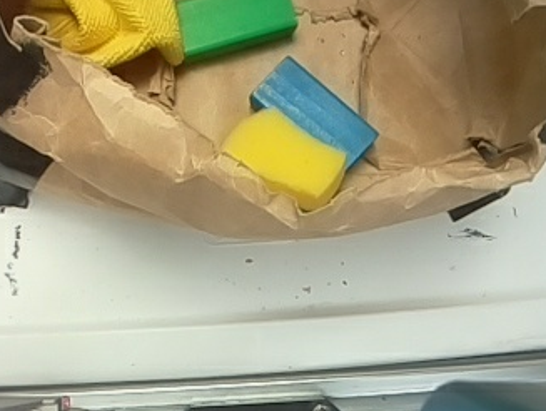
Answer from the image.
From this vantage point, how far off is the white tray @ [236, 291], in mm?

That's 282 mm.

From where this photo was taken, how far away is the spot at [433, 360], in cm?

It's about 29.2 cm away.

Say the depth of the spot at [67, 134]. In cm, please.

The spot at [67, 134] sits about 17.3 cm away.

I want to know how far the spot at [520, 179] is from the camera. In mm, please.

Depth: 180 mm.

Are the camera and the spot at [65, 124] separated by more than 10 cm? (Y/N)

Y

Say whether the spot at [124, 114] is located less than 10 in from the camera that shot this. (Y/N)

Y

